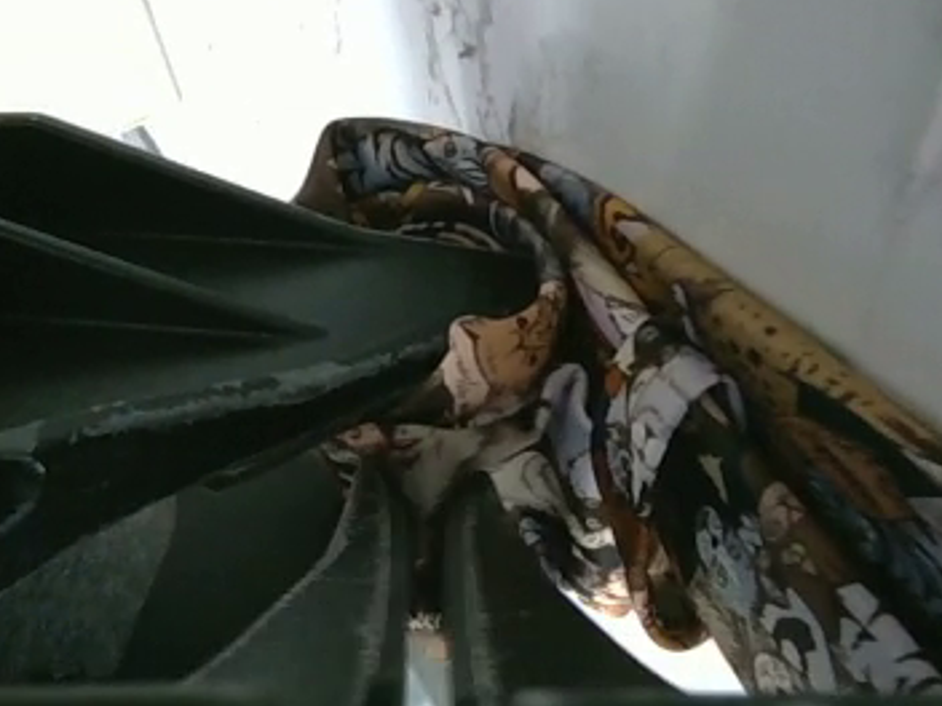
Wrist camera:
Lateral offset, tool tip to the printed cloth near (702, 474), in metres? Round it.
right 0.03
